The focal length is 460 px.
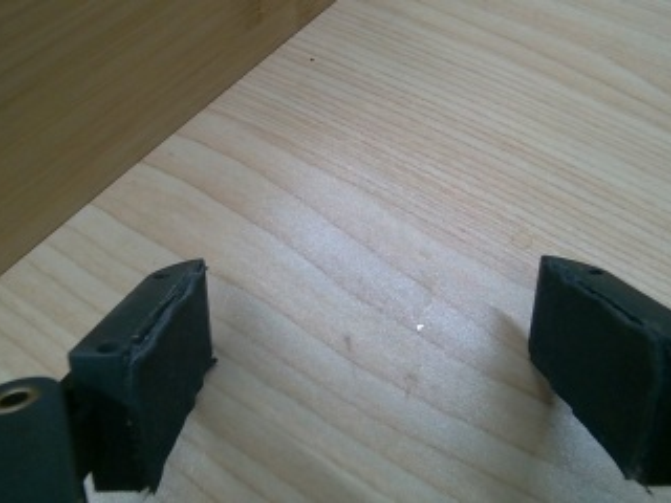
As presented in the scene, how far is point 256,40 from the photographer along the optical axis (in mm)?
145

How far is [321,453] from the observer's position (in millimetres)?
92

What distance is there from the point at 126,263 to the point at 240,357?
0.04m

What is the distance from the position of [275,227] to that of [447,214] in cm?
4.6

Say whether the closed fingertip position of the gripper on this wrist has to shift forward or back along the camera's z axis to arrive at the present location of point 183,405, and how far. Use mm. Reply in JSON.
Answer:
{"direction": "back", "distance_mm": 38}

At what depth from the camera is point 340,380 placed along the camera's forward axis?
100 millimetres

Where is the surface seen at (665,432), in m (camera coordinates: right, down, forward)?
(0.044, 0.024, 0.061)

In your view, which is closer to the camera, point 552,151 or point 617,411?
point 617,411

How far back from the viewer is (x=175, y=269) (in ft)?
0.28

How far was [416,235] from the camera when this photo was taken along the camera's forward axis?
0.12m

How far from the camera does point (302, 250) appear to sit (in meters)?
0.12

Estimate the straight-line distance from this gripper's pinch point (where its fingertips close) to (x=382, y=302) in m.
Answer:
0.008

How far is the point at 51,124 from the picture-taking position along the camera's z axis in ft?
0.34

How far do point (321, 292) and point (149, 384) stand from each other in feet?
0.17

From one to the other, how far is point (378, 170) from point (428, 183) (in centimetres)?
1.4

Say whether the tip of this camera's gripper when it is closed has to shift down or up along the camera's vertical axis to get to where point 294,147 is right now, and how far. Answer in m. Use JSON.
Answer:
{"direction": "up", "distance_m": 0.037}

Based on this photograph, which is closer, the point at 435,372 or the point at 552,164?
the point at 435,372

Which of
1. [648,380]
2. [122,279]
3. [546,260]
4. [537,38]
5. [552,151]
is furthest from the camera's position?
[537,38]

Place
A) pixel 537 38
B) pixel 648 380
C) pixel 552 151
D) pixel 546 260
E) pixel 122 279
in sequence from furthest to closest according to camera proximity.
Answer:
pixel 537 38, pixel 552 151, pixel 122 279, pixel 546 260, pixel 648 380

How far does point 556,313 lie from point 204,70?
113 millimetres

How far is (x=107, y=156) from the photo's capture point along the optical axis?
0.12 meters

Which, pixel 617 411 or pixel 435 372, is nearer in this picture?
pixel 617 411

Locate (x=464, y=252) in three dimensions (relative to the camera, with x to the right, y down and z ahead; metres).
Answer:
(0.033, 0.000, 0.116)

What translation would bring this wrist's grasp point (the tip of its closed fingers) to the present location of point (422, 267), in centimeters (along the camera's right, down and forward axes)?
(1.4, -0.3, 0.1)

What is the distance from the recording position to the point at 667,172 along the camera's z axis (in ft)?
0.42

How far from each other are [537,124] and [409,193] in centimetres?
4.9

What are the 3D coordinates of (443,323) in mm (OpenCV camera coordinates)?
(25, 17, 106)
